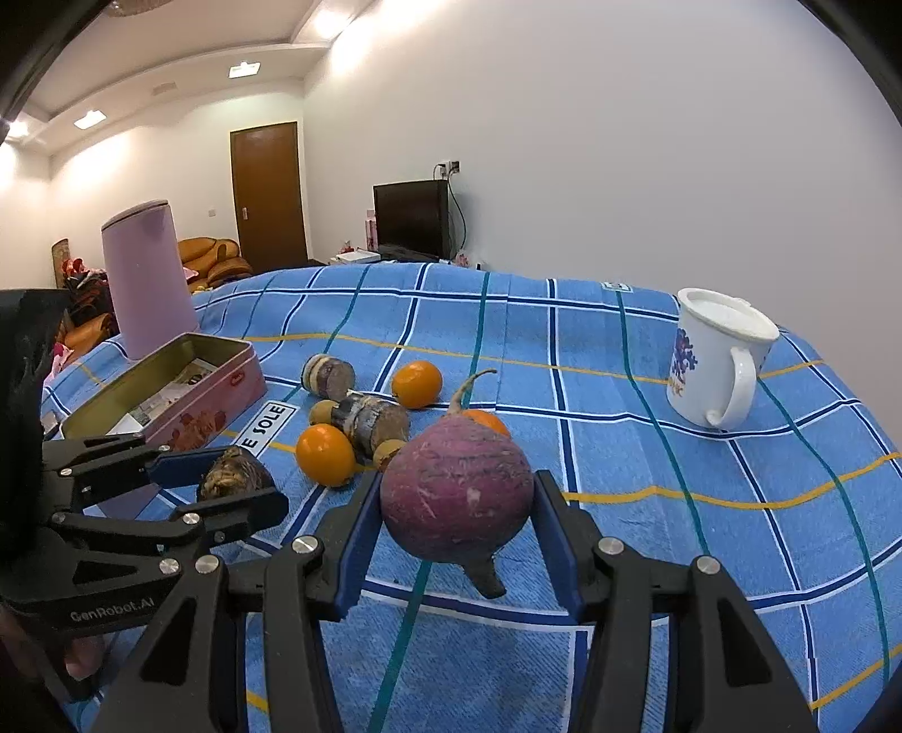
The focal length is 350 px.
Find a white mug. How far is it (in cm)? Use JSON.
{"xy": [725, 339], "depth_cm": 19.4}
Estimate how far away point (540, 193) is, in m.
1.289
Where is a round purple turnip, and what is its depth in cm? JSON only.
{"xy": [455, 494], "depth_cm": 9.0}
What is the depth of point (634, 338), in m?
0.322
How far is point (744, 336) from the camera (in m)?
0.182
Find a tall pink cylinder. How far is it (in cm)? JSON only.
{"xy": [164, 309], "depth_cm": 35.0}
